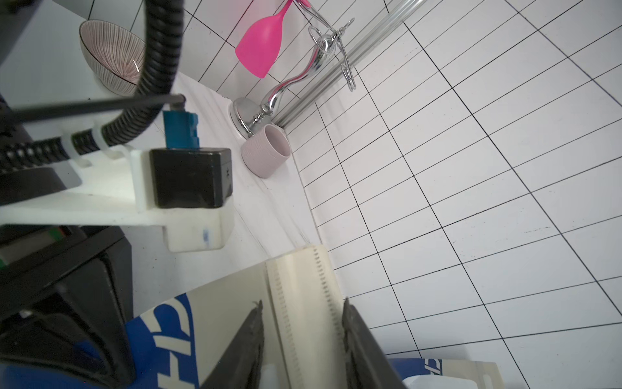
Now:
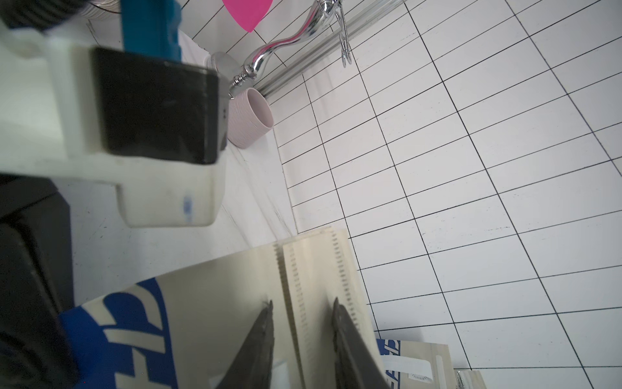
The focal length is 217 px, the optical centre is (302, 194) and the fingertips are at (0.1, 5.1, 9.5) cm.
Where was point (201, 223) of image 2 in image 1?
[216, 247]
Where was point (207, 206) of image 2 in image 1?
[218, 235]
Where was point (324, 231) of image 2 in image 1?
[307, 246]
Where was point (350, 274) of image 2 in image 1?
[330, 285]
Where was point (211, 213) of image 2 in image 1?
[222, 239]
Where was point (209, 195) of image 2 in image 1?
[219, 227]
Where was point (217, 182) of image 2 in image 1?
[225, 218]
